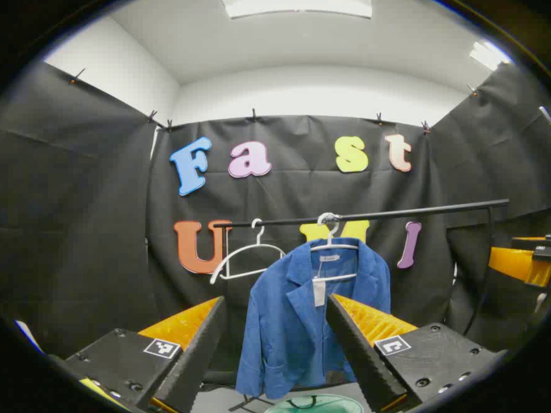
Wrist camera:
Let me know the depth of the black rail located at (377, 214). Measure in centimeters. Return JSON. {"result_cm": 39.2}
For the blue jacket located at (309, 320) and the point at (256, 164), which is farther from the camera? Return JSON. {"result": "point at (256, 164)"}
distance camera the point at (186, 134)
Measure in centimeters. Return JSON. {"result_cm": 97.2}
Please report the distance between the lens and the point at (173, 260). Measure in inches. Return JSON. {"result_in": 32.5}
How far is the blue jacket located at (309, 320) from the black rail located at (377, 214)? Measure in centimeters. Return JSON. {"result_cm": 30.7}
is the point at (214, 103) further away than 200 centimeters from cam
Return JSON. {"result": false}
